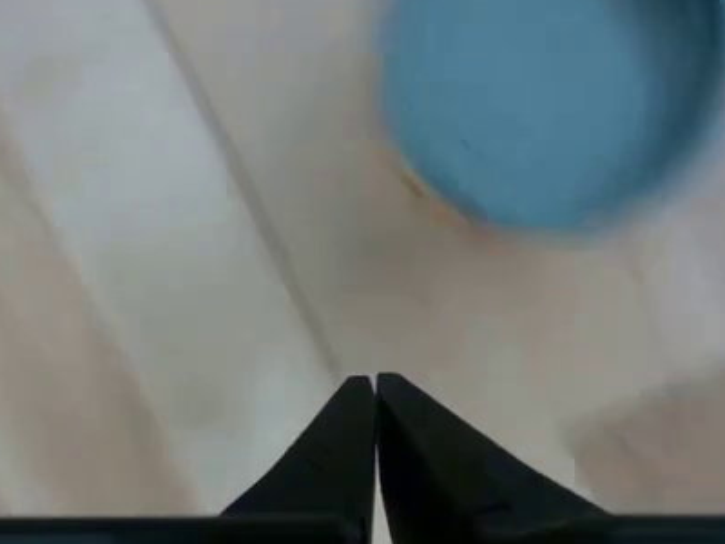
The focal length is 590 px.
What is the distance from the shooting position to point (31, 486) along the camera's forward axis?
0.449 feet

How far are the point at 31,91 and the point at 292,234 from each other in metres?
0.069

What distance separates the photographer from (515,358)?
141 millimetres

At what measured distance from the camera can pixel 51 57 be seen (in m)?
0.132

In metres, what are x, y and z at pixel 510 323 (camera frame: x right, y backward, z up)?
(0.034, -0.140, -0.012)

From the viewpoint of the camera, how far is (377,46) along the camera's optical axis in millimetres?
136

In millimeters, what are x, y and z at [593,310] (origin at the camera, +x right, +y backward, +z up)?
(54, -141, -9)

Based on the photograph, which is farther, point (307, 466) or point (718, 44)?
point (718, 44)

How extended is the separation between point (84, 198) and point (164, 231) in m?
0.020

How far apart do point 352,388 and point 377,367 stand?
0.135 feet

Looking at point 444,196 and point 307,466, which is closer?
point 307,466

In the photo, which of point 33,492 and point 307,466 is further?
point 33,492

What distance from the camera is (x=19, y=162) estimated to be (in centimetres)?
13.3

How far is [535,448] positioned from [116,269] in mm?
109

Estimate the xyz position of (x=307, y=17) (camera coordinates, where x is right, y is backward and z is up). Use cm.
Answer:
(-1.3, -13.5, 5.8)

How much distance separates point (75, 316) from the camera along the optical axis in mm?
135

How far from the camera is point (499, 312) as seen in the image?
0.140m

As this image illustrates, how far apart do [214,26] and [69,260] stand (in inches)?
2.52

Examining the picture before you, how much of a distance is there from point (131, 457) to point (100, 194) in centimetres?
6.4

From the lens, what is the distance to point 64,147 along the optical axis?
0.438 feet

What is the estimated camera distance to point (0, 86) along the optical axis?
0.132m
